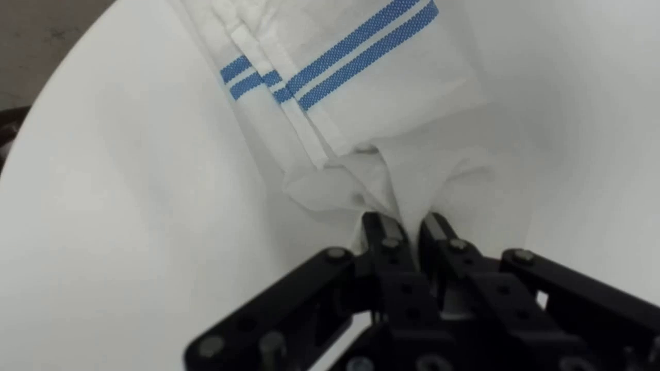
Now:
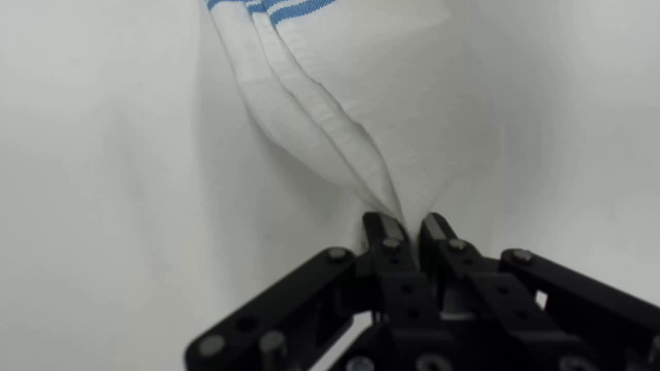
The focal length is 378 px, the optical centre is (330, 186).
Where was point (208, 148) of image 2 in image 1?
hidden
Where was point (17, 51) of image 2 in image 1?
[96, 232]
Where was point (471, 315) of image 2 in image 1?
on the gripper
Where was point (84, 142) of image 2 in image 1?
[173, 297]
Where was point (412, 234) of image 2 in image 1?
on the gripper
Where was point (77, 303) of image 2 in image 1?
out of view
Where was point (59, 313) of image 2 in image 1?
out of view
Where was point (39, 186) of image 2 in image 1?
[141, 343]
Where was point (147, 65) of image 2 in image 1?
[215, 216]
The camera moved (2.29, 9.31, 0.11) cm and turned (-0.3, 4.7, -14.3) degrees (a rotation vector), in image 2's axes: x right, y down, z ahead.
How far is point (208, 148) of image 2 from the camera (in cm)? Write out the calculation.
Same point in image 1: hidden, so can't triangulate
Estimated depth ≈ 31.8 cm
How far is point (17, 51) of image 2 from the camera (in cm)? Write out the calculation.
Same point in image 1: (96, 232)
Lens distortion: small
With the camera's turn undone = (96, 232) rotated by (0.3, -4.7, 14.3) degrees = (47, 166)
Parallax in y = 166 − 51 = 115 px
Pixels from centre = 166 − 186 = -20 px
Depth = (focal length × move down − pixels from centre × move ahead) ÷ parallax = (378 × 9.31 − (-20) × 0.11) ÷ 115 = (3519.18 − (-2.2)) ÷ 115 = 3521.38 ÷ 115 = 30.6 cm
